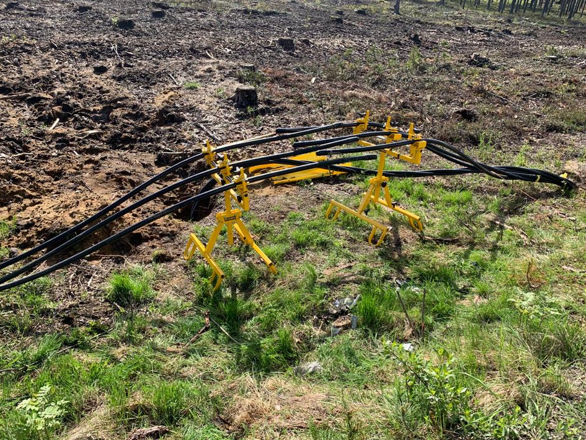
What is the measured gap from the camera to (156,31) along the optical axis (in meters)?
17.9

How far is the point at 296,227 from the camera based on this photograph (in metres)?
6.02

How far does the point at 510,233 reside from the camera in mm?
5819

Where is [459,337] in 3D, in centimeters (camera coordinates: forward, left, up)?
(380, -158, -112)

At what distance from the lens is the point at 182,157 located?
808cm

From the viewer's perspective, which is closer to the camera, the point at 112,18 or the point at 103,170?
the point at 103,170

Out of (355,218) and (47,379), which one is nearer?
(47,379)

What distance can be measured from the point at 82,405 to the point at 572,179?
824cm

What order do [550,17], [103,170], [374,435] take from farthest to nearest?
[550,17]
[103,170]
[374,435]

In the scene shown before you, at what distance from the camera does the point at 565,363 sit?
3239 mm

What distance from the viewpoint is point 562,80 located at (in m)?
14.1

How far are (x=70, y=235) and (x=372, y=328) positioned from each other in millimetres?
4363

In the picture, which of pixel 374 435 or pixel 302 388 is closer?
pixel 374 435

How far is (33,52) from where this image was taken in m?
13.7

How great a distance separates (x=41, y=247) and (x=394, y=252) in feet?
13.9

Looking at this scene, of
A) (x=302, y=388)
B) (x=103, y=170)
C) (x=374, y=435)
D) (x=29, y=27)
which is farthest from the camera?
(x=29, y=27)

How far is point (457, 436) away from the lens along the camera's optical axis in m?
2.69

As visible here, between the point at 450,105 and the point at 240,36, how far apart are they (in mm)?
10914

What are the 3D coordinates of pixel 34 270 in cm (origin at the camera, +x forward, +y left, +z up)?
(506, 328, -65)

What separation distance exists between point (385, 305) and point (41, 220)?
5.12 metres

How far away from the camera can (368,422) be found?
2885 mm

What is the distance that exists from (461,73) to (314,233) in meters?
12.2

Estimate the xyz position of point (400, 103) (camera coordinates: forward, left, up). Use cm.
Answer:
(1132, -305, 332)
